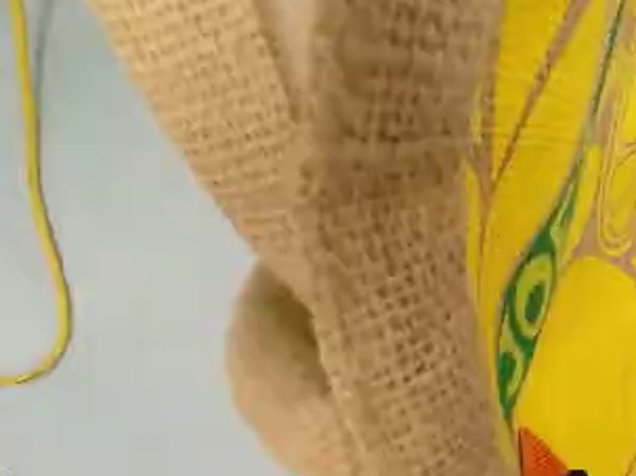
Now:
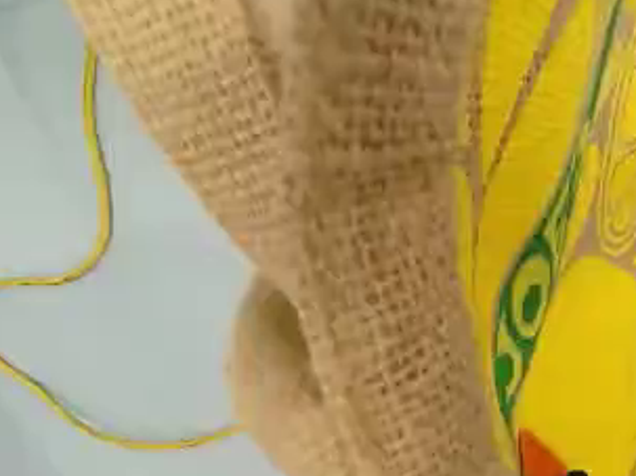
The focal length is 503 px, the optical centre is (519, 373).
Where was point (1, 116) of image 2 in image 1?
out of view
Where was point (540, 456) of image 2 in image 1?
moved
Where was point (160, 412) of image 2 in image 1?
out of view
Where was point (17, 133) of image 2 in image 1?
out of view
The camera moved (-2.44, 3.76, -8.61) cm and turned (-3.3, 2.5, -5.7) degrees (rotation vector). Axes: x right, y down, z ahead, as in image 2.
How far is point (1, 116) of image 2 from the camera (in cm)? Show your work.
In image 1: out of view, so can't triangulate
Depth by eye ≈ 64.1 cm
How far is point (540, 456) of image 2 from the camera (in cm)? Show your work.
In image 1: it moved, so can't triangulate
Depth by eye ≈ 17.9 cm
